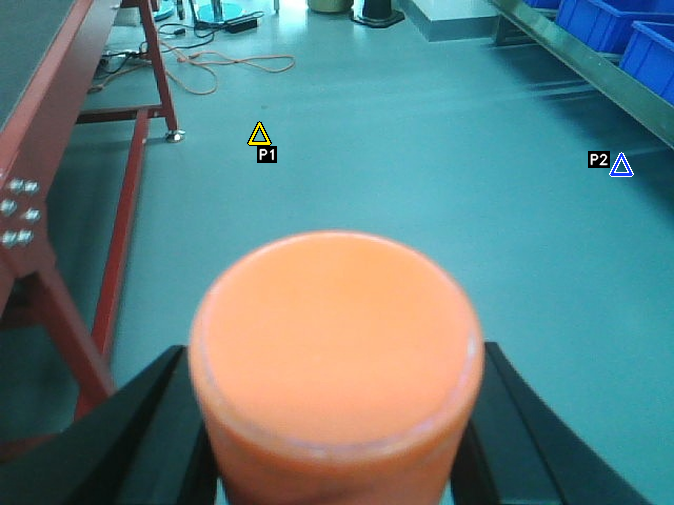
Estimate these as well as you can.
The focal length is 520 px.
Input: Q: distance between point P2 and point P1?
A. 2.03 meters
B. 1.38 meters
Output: B
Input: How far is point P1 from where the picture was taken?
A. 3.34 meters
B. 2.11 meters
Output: B
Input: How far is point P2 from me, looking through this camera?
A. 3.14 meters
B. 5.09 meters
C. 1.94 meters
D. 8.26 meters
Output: C
